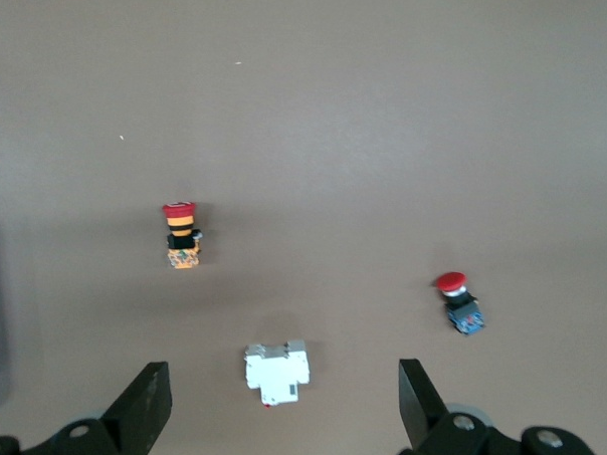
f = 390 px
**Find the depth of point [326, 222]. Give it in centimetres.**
50

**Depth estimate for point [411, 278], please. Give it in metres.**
0.52

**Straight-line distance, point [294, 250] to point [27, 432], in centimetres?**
42

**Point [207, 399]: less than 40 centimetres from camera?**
No

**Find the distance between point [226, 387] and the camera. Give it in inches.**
20

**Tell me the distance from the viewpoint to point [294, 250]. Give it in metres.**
0.50

